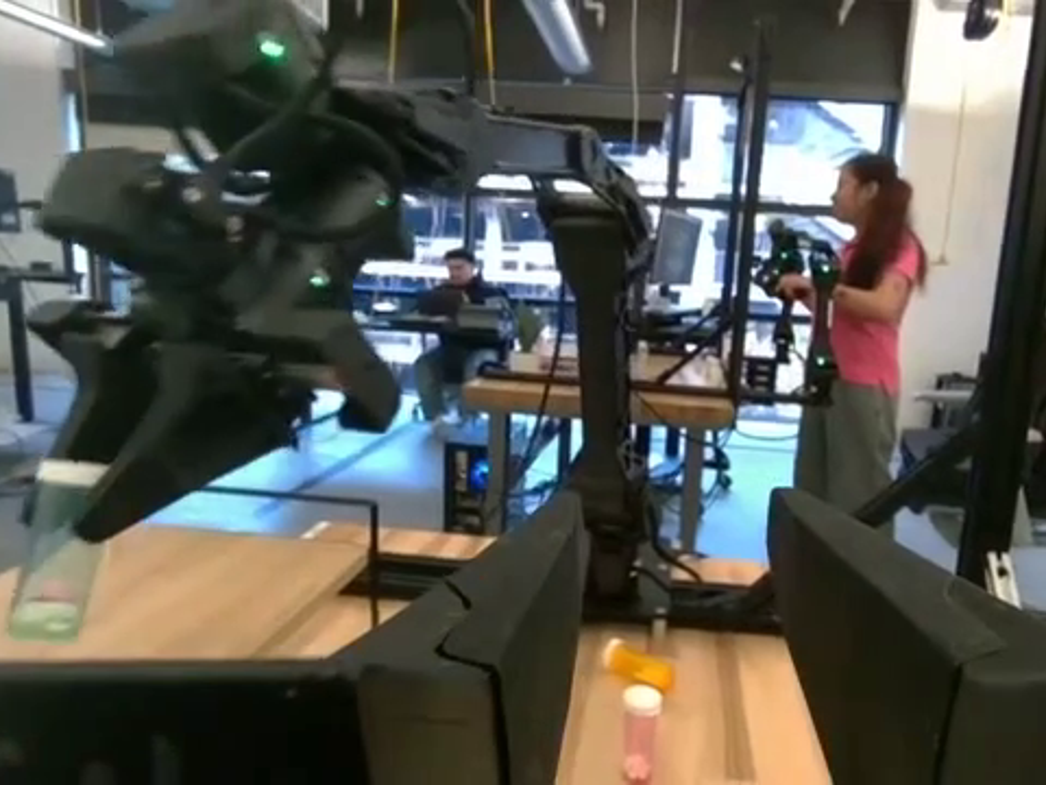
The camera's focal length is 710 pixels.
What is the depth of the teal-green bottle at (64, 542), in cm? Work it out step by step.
Actual size ≈ 6.3 cm
Opposite edges: (45, 639), (80, 464)
Size in pixels = √((80 − 45)² + (639 − 464)²) = 178 px
Distance from the camera = focal length × actual size / size in pixels = 710 × 6.3 / 178 = 25.1 cm
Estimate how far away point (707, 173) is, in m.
4.210
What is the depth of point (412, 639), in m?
0.062
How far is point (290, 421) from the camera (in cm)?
29.7
